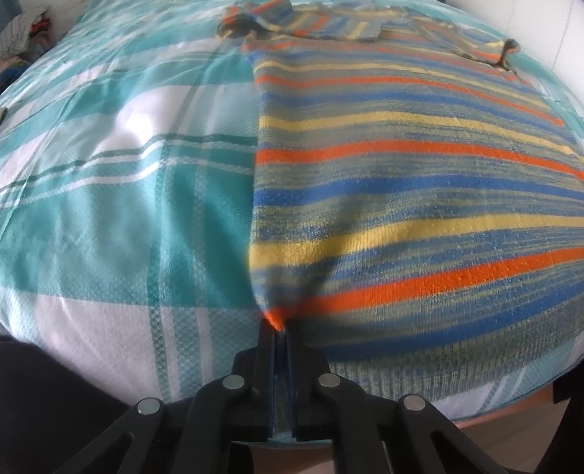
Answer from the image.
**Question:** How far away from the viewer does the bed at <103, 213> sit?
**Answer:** 0.113m

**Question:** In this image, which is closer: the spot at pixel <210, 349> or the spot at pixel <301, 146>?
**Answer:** the spot at pixel <210, 349>

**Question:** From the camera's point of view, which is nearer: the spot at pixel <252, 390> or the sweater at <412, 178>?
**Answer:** the spot at pixel <252, 390>

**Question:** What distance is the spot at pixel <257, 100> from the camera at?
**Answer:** 0.153m

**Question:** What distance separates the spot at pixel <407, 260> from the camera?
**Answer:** 0.101m

